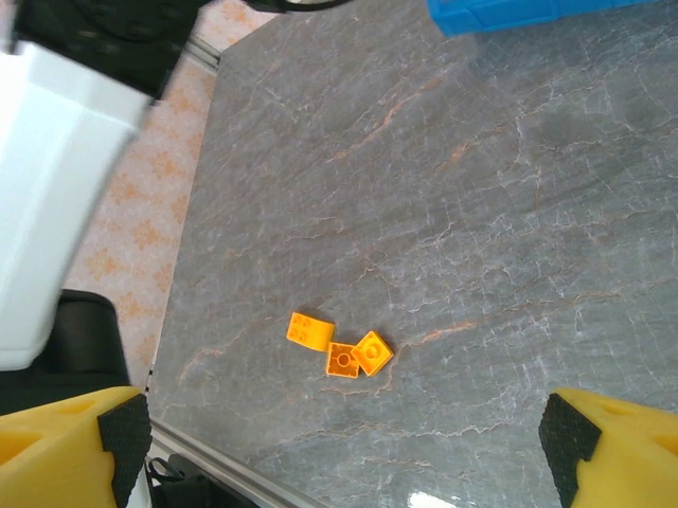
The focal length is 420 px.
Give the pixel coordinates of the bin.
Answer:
(498, 13)

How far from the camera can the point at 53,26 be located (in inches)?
5.99

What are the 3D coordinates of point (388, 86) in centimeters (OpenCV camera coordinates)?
(5.4, -19.9, 49.9)

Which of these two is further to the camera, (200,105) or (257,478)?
(200,105)

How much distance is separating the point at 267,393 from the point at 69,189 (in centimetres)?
37.9

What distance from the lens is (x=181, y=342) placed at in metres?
0.673

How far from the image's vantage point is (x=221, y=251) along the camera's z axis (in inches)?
25.86

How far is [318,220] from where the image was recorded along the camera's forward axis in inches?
20.62

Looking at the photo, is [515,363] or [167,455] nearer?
[515,363]

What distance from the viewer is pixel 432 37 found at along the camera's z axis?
47.1 centimetres

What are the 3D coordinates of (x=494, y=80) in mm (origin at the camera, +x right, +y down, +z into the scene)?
(148, -167, 404)

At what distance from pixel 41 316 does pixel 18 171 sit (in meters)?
0.088

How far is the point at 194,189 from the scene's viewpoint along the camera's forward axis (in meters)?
0.770

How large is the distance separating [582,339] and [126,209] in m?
0.758

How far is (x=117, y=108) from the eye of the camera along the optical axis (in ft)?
0.586

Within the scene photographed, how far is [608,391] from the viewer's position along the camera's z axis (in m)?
0.284

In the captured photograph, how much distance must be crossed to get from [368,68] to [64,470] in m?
0.542

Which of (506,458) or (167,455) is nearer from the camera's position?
(506,458)
